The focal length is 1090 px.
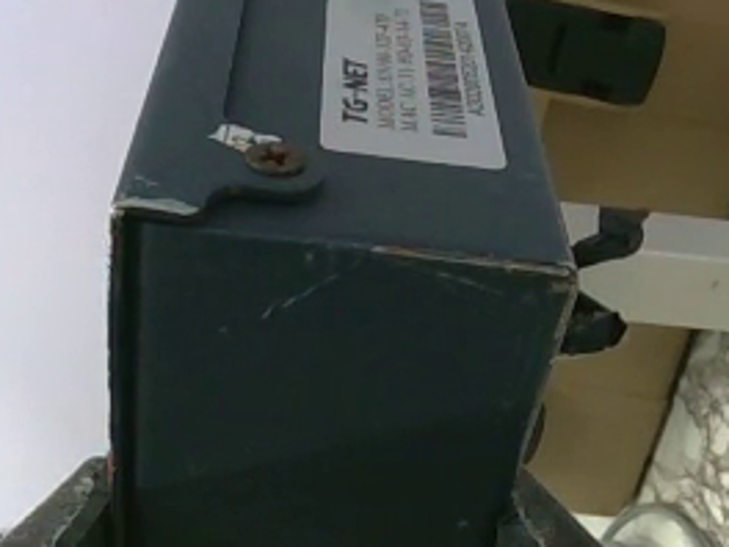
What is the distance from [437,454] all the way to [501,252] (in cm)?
2.5

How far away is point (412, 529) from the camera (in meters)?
0.12

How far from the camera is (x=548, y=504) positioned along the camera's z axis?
121 millimetres

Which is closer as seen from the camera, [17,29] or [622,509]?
[622,509]

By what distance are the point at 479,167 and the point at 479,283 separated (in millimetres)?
17

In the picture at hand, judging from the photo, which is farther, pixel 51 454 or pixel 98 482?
pixel 51 454

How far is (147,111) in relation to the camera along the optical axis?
0.11 m

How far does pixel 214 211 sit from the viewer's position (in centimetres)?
10.1

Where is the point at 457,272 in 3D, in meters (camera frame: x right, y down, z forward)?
(0.009, 0.000, 0.102)

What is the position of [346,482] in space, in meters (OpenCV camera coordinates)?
(-0.002, 0.023, 0.117)

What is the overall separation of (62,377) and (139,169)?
92.3 cm

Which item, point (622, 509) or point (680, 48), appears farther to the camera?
point (622, 509)

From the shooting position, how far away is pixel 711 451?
0.69 m

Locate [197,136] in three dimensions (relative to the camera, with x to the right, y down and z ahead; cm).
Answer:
(-1.7, -1.3, 10.8)

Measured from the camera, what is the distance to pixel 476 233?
0.10 meters

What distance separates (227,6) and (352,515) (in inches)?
2.48

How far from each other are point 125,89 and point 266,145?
91.8 centimetres

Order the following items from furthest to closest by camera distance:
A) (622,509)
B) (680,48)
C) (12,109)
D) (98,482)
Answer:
(12,109) > (622,509) > (680,48) > (98,482)

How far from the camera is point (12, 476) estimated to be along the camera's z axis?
97.5 cm

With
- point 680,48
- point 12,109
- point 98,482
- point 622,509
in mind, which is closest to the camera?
point 98,482

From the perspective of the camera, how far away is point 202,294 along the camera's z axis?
102 mm

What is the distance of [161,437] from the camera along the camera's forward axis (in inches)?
4.42
